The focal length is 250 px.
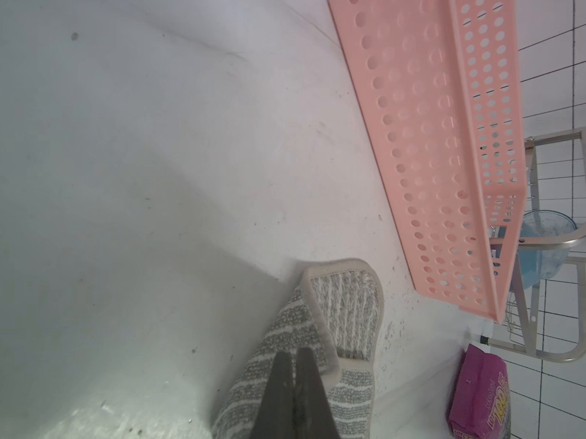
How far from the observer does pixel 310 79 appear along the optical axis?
183 millimetres

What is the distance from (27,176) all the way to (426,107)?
0.23 meters

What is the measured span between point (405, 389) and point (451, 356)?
183 mm

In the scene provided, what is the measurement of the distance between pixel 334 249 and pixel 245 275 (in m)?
0.09

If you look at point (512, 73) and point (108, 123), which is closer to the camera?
point (108, 123)

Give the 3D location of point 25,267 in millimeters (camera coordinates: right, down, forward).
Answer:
(-95, 16, 82)

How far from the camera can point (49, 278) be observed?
0.09m

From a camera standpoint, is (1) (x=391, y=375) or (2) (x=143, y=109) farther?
(1) (x=391, y=375)

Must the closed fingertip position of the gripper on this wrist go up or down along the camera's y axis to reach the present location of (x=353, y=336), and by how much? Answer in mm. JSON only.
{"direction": "down", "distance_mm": 50}

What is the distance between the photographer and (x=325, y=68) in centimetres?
19.6

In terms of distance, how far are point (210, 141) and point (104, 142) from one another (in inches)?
1.88

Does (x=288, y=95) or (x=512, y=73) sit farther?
(x=512, y=73)

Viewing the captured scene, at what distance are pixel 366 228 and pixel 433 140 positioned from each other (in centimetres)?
8.7

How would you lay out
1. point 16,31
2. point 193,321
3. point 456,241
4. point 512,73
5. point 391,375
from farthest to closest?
point 512,73 → point 391,375 → point 456,241 → point 193,321 → point 16,31

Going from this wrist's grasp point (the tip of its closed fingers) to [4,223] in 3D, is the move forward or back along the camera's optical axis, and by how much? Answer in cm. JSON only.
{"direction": "back", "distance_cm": 1.7}

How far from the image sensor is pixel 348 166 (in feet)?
0.71

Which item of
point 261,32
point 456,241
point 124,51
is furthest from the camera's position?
point 456,241

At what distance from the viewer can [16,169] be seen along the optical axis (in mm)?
80

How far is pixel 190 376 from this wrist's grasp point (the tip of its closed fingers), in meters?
0.06

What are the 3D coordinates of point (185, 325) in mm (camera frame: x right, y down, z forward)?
(-55, 51, 122)

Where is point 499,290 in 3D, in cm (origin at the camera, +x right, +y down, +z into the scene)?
(22.4, 7.2, 28.2)

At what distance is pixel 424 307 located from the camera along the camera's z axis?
349mm

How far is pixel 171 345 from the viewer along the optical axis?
0.12m

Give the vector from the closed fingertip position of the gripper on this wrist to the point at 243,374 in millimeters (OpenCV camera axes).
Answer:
(-24, 36, 50)

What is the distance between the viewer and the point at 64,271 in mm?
89

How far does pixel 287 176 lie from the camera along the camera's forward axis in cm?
16.9
